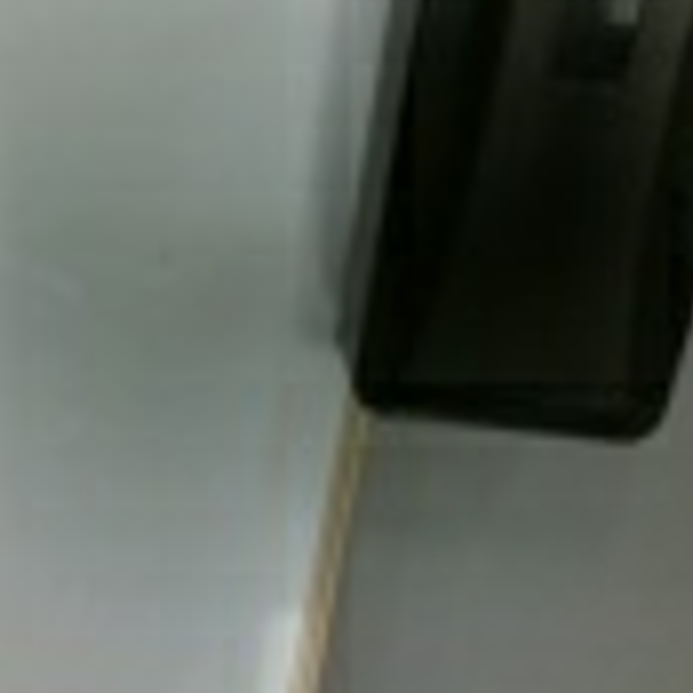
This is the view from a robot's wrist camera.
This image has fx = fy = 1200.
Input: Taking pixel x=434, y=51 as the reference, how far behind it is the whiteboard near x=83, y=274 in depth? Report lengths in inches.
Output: 1.5 inches
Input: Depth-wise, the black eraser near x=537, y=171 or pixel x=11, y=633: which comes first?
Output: The black eraser near x=537, y=171
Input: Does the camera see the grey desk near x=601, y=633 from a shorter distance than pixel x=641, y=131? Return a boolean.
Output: False
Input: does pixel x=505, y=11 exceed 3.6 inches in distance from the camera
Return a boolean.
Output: True
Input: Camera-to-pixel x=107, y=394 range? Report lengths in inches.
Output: 8.1 inches
